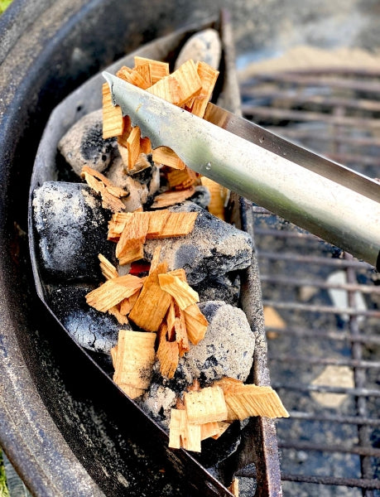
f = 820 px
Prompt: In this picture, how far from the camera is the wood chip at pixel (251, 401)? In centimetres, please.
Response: 47.1 cm.

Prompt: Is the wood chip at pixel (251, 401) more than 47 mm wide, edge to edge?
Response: No

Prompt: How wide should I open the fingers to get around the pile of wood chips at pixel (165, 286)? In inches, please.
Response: I'd put it at 3.7 in.

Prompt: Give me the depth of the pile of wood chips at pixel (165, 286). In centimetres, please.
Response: Estimated at 48.4 cm.

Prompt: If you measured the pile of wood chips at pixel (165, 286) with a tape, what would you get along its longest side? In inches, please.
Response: Looks like 9.5 in.

